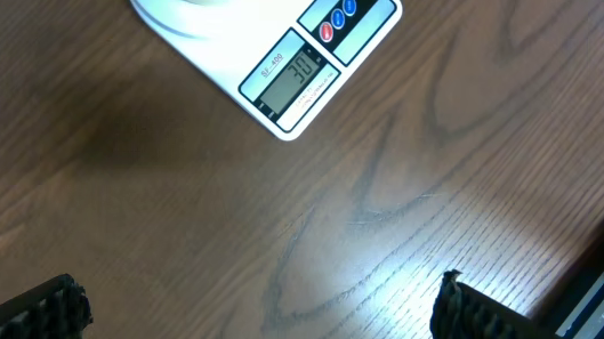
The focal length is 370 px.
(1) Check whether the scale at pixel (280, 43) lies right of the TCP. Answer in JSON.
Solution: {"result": true}
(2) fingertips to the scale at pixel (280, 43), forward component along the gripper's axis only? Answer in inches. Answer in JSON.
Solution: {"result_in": 9.5}
